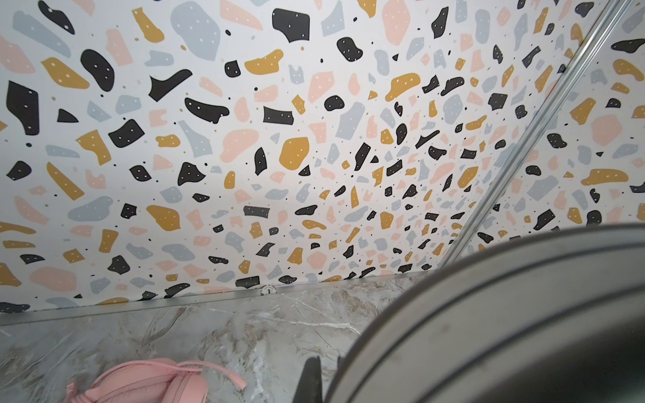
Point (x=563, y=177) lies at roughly 65.9 cm from the camera.
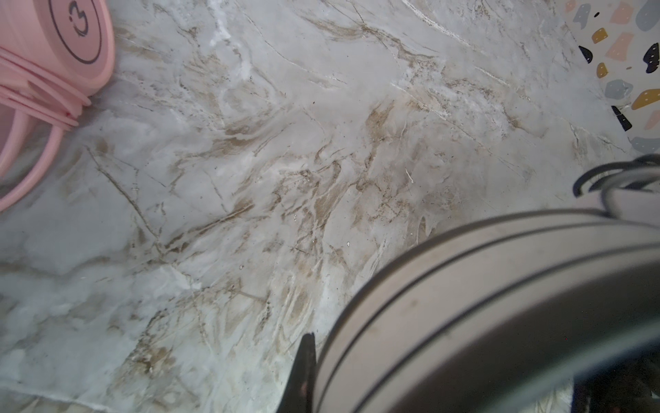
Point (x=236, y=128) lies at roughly 22.9 cm from the camera.
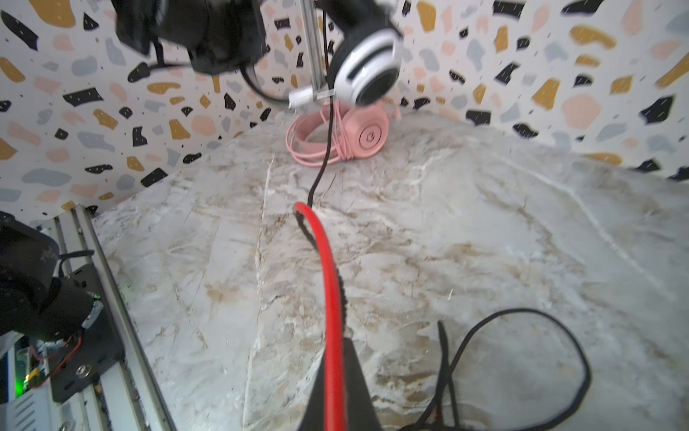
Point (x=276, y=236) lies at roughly 41.1 cm from the camera.
